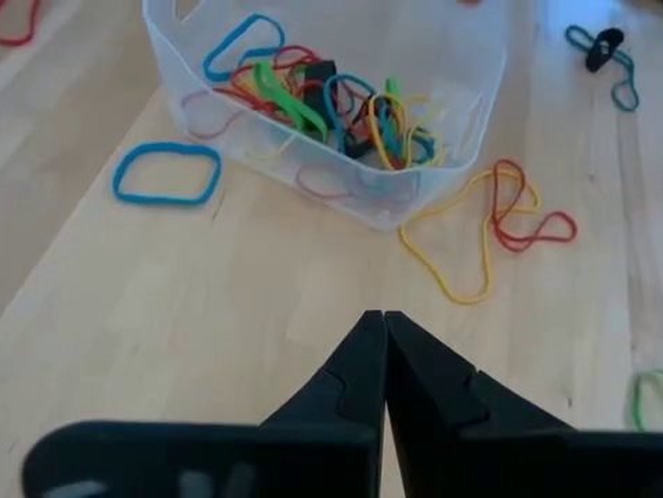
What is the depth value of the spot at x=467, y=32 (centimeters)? 43.2
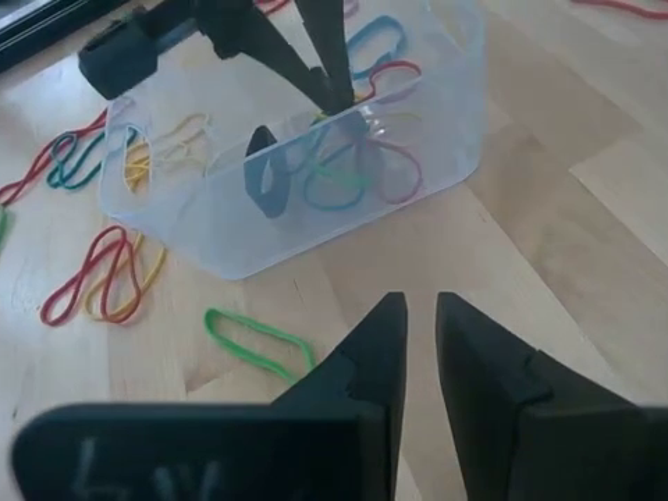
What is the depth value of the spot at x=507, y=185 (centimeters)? 23.8
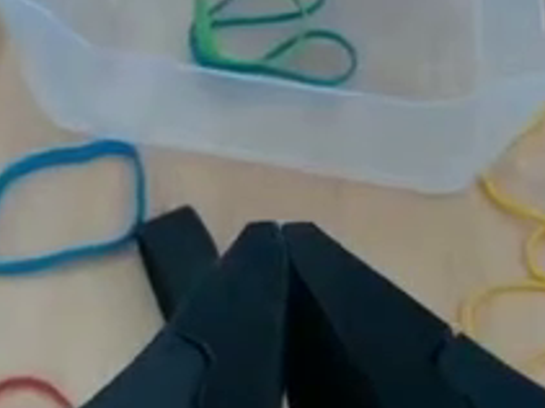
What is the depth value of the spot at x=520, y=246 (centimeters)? 31.1
